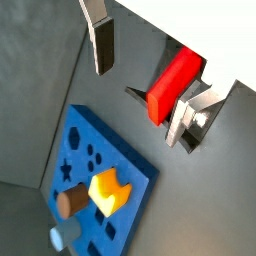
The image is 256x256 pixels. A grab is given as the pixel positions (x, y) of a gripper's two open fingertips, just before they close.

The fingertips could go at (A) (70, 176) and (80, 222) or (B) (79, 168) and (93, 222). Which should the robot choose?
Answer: A

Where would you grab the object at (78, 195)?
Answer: [[71, 180], [80, 218]]

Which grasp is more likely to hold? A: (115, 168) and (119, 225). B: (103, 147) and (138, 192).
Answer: A

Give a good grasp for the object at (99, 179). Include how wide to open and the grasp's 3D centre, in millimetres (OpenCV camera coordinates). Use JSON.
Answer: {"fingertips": [[95, 174], [130, 213]], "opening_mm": 86, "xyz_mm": [-23, 84, 276]}

